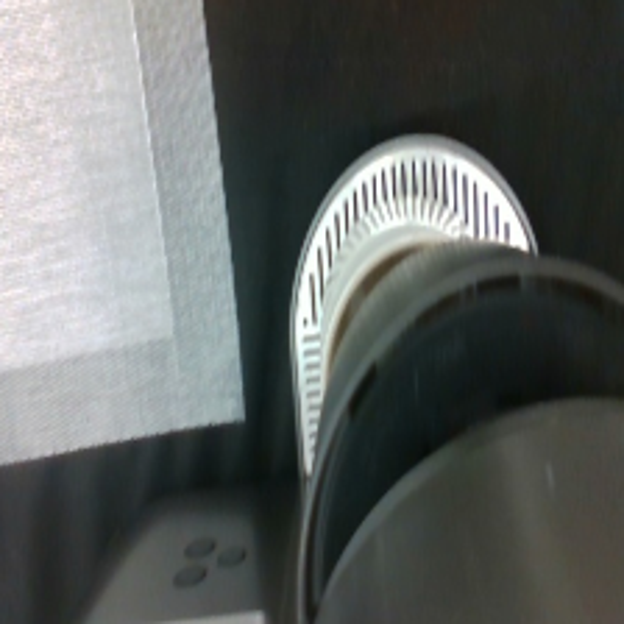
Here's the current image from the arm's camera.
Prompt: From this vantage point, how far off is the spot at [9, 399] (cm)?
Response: 44.5 centimetres

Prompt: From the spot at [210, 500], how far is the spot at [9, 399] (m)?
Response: 0.142 metres

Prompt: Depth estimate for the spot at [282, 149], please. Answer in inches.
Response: 16.4 inches

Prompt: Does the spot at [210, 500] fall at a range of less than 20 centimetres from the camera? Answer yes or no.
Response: No

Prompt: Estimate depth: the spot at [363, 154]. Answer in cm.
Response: 41.4 centimetres

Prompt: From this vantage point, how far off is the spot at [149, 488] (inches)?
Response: 17.6 inches

